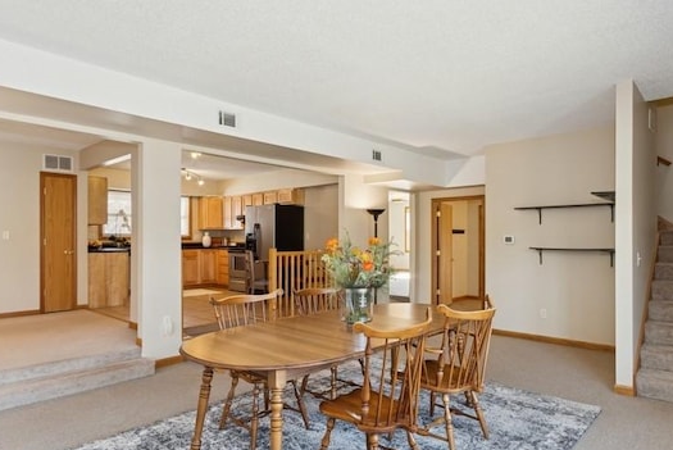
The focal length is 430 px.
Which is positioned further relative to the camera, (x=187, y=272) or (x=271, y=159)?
(x=187, y=272)

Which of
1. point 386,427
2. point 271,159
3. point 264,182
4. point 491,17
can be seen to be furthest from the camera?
point 264,182

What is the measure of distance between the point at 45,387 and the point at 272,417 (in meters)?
2.67

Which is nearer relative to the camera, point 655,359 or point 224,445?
point 224,445

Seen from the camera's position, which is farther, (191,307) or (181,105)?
(191,307)

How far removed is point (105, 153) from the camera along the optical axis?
570 cm

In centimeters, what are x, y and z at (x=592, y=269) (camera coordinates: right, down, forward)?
(309, 55, 519)

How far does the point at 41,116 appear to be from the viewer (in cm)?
356

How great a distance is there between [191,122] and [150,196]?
44.7 inches

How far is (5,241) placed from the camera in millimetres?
5746

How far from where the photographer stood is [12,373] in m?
3.57

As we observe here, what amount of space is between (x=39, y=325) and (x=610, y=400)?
247 inches

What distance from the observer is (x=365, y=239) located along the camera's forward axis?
707 centimetres

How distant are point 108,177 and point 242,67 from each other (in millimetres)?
5857

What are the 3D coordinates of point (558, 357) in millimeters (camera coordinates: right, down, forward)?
(2488, 1485, 4781)

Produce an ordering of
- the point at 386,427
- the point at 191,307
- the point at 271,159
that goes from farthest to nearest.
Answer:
the point at 191,307 → the point at 271,159 → the point at 386,427

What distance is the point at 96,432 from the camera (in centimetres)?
290

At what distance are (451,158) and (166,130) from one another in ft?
14.7

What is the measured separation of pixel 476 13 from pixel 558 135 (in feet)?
11.7

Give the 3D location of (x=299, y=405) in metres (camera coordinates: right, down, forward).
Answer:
(-0.27, 1.29, 3.00)

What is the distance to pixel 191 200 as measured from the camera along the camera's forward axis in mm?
9893

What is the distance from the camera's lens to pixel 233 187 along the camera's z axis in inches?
382

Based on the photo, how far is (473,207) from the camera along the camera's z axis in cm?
908
